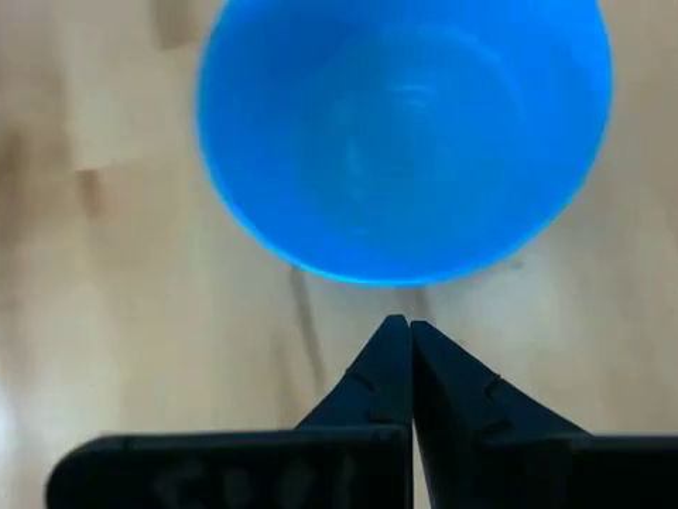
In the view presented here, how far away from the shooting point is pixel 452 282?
0.162 meters

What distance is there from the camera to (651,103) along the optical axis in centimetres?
15.6

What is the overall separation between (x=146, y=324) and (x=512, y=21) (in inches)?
6.87

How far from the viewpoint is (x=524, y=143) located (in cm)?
15.1

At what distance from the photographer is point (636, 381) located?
0.144m

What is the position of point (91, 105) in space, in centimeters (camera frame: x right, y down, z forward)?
(-10.8, -6.5, 20.7)

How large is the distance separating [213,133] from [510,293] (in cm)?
11.1

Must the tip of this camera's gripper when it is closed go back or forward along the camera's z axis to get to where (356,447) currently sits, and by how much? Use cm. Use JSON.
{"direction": "back", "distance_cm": 7.3}

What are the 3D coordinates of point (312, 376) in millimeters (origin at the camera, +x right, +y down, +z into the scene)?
(-9, 45, 168)

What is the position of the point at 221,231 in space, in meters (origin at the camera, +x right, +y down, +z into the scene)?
(-0.046, -0.009, 0.185)

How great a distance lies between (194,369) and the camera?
17.8cm

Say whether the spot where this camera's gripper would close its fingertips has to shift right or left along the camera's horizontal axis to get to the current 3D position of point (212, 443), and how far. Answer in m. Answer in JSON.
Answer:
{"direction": "left", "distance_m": 0.028}

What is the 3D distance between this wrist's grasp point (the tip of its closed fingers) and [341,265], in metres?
0.035

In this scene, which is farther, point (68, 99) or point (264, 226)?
point (68, 99)

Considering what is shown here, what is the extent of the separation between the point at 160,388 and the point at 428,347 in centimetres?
13.1

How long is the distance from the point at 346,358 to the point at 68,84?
0.173 meters

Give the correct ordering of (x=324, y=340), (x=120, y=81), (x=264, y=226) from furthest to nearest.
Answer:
(x=120, y=81), (x=324, y=340), (x=264, y=226)

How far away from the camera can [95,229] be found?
0.197 m

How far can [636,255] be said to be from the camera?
0.150m

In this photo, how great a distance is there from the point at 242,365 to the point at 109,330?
0.058m

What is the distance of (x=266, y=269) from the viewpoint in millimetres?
178

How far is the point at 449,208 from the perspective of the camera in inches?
6.27

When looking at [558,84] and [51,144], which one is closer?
[558,84]

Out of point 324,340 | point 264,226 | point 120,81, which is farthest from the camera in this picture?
point 120,81

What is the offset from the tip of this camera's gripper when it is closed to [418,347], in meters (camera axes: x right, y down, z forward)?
(-0.003, -0.002, -0.021)

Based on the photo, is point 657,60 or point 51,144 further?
point 51,144
